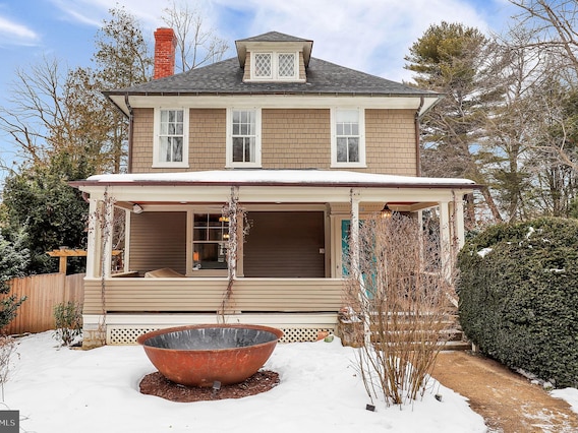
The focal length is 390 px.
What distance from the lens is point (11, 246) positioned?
29.3 ft

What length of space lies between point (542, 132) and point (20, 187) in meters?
18.3

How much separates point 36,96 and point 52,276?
13.9 metres

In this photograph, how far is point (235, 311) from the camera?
779 centimetres

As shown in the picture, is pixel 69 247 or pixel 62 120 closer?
pixel 69 247

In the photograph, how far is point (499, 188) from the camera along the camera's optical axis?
1848cm

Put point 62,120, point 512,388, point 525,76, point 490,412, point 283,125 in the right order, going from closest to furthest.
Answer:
point 490,412 < point 512,388 < point 283,125 < point 525,76 < point 62,120

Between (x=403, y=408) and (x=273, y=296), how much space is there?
3968mm

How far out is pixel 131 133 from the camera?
10.5 meters

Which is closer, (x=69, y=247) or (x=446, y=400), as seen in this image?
(x=446, y=400)

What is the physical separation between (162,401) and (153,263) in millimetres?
6664

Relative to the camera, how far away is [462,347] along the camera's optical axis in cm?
728

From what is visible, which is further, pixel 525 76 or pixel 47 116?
pixel 47 116

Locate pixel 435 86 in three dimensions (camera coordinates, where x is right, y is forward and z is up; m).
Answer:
(7.76, 20.88, 6.91)

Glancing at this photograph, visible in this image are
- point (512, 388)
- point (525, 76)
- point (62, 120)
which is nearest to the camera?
point (512, 388)

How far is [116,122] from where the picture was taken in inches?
723

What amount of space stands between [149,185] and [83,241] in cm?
507

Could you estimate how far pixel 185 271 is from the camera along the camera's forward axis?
35.1 ft

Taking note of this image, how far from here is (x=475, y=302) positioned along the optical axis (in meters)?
6.88

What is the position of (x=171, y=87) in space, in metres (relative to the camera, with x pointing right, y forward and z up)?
(-3.21, 10.43, 3.51)

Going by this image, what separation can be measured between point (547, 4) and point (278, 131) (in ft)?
33.4

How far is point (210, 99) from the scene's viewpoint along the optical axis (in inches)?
408

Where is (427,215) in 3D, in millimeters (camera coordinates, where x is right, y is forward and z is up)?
(5699, 16124, 22)
